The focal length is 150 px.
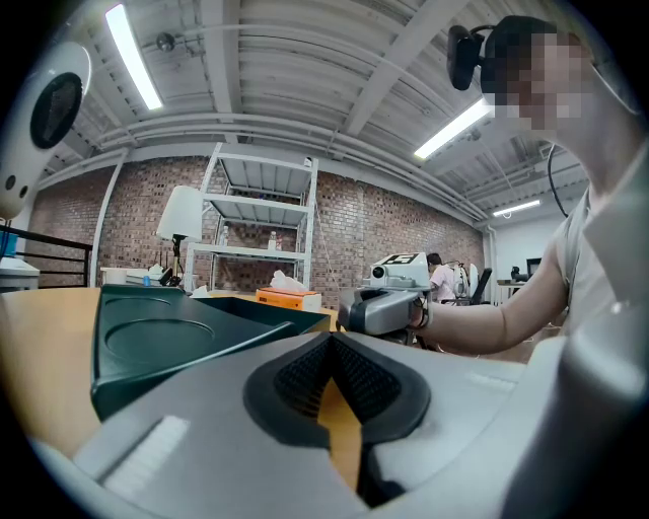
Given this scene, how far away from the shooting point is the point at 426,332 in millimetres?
218

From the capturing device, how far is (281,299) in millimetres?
530

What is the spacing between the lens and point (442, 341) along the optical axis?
19.9 centimetres

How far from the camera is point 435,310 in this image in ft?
0.724

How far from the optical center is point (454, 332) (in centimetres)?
18.6

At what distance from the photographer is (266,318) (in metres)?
0.340

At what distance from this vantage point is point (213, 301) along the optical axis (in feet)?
1.039

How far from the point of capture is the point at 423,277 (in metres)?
0.187
